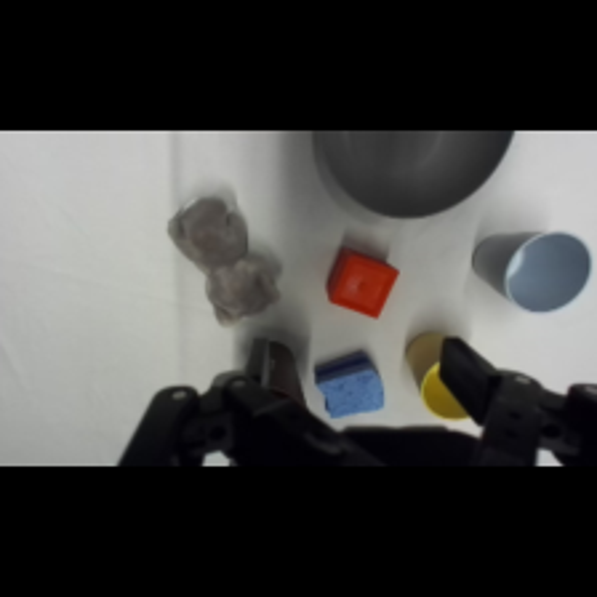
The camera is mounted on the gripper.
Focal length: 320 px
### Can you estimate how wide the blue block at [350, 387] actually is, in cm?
It's about 6.6 centimeters across.

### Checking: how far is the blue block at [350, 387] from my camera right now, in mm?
381 millimeters or so.

